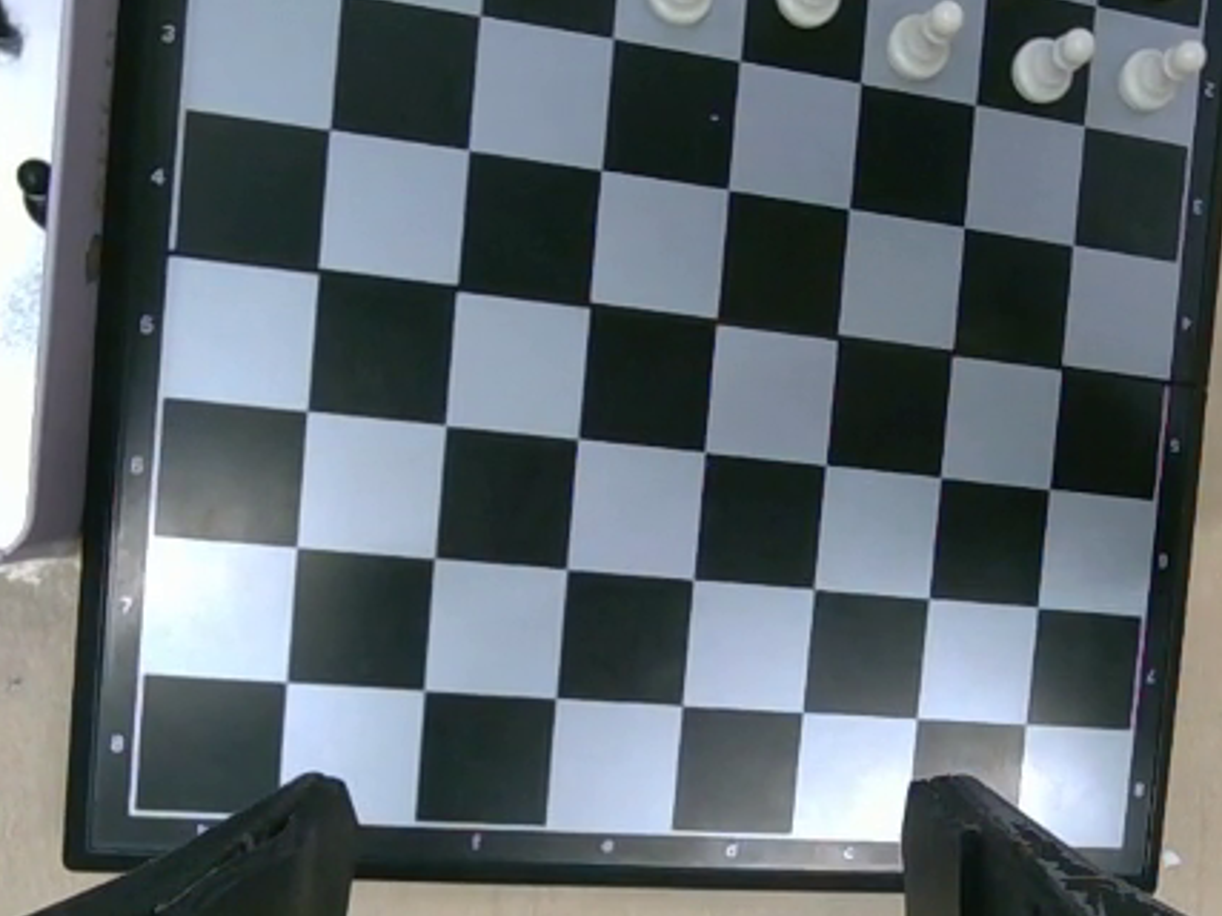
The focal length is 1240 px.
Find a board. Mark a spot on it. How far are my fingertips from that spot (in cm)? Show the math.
Where the fingertips would meet: pixel (643, 804), depth: about 14.8 cm
Board: pixel (659, 339), depth: about 30.1 cm
Forward = object depth - fingertip depth = 30.1 - 14.8 = 15.3 cm
Right of the fingertips: about -0.4 cm
Down from the fingertips: about -8.8 cm
Straight-line distance = sqrt(forward^2 + right^2 + down^2) = sqrt(15.3^2 + (-0.4)^2 + (-8.8)^2) = 17.7 cm
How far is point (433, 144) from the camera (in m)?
0.286
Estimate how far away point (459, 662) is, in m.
0.295
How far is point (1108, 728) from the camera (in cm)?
33.6
